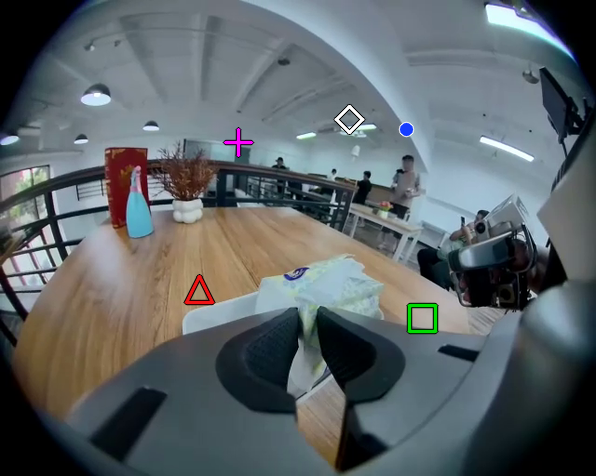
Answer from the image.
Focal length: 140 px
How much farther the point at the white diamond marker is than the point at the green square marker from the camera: 3.182 meters.
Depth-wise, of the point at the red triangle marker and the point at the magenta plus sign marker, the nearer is the point at the red triangle marker.
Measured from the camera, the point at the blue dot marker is 1.563 meters away.
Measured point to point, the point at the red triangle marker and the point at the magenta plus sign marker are 6.057 meters apart.
